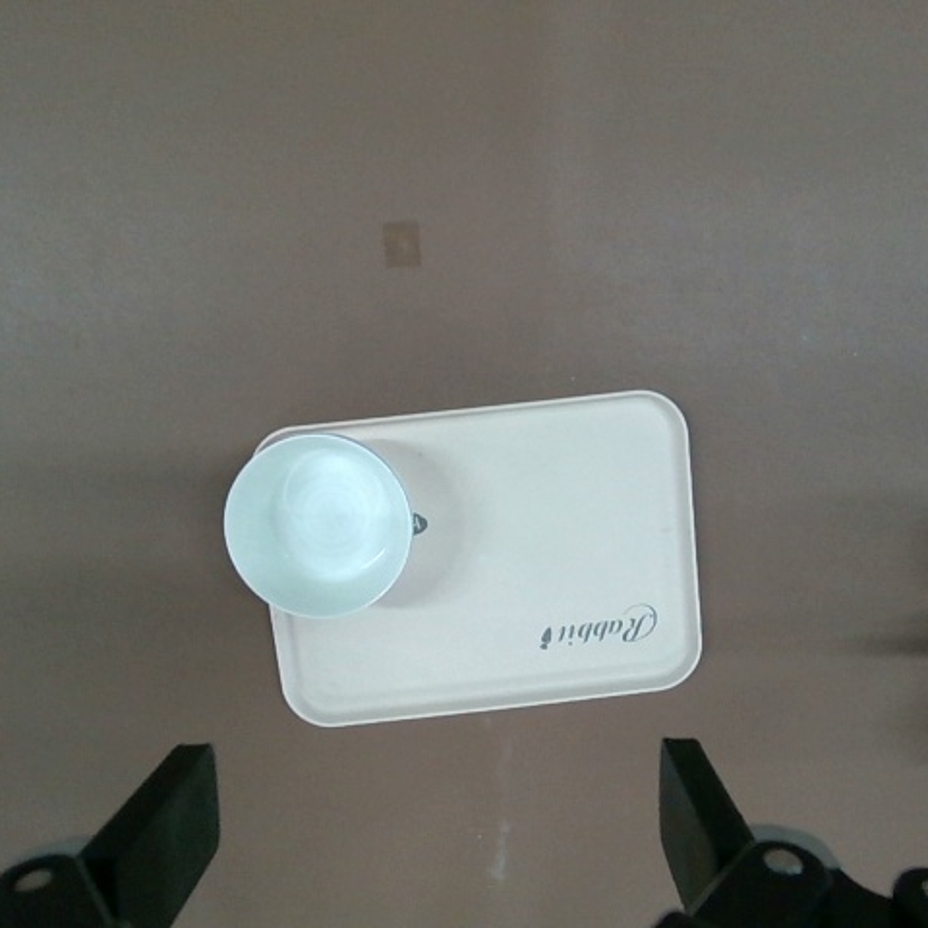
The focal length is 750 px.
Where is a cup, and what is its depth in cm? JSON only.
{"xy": [321, 522], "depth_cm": 51.5}
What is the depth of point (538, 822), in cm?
56.7
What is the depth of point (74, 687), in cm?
54.4
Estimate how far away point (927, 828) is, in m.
0.574
